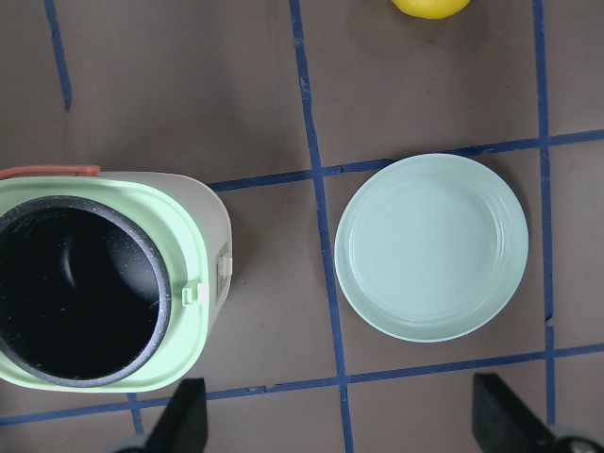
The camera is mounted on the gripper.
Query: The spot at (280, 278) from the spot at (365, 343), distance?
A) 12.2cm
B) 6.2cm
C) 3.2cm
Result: A
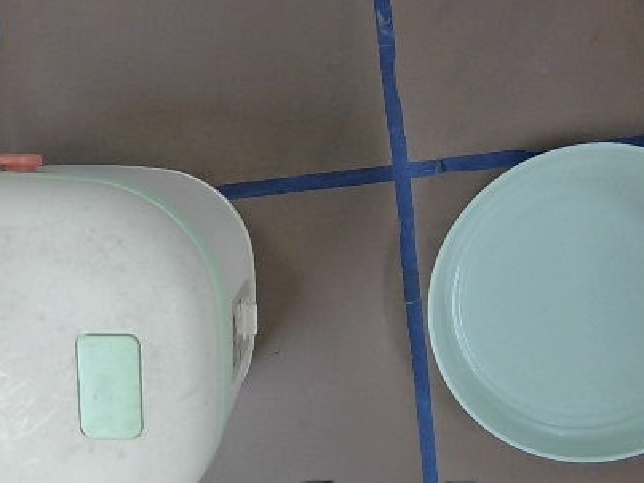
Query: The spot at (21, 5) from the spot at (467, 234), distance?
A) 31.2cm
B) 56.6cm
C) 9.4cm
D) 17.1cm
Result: A
